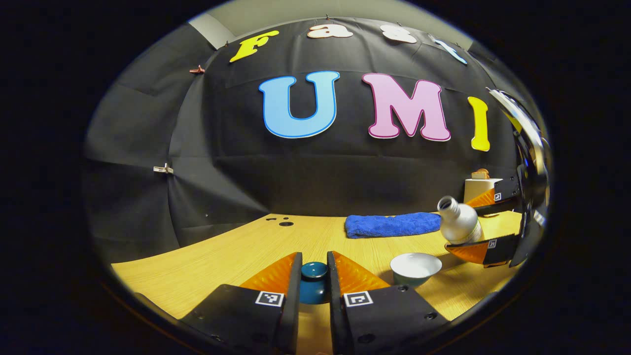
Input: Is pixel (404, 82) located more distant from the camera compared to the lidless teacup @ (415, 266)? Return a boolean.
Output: true
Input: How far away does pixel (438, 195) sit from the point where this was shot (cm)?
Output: 52.6 cm
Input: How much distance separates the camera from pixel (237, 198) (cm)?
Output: 65.5 cm
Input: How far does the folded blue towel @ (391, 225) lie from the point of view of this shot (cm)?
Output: 44.1 cm
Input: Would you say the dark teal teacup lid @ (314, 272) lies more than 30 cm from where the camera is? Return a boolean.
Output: false
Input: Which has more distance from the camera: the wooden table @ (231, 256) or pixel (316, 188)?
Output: pixel (316, 188)
